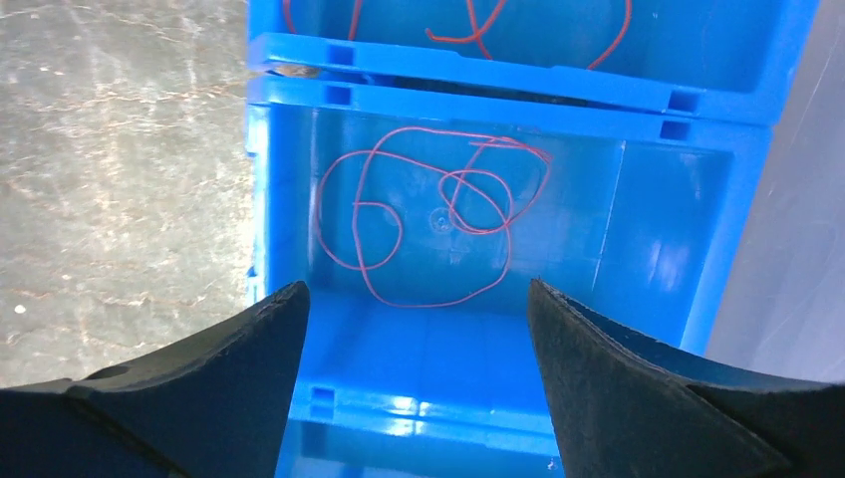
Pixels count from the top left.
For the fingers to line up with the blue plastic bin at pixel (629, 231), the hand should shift 12.6 cm right.
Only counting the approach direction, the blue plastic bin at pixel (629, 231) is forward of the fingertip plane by 8.5 cm.
